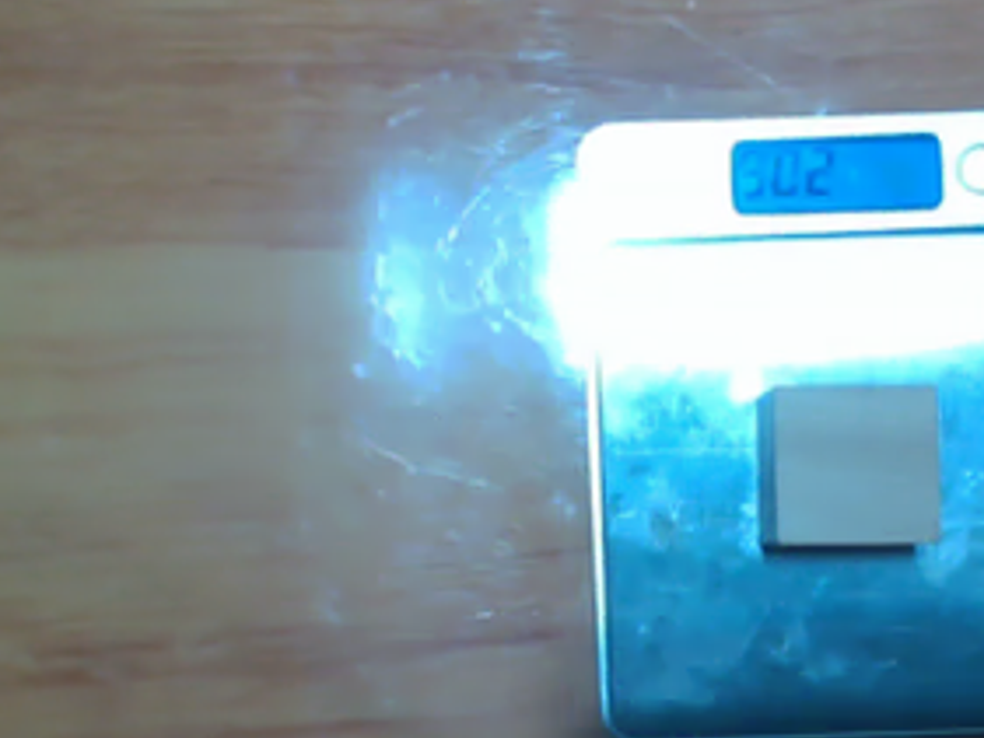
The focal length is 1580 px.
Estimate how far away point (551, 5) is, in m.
0.333
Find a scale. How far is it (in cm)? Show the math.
Position in the image: (688, 620)
Opposite edges: (821, 115), (846, 737)
Apparent span = √((846 - 821)² + (737 - 115)²) = 623 px
Real span ≈ 12.7 cm
Depth = focal length × real span / apparent span = 1580 × 12.7 / 623 = 32.2 cm
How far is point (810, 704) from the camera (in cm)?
32.0
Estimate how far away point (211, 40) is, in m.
0.331
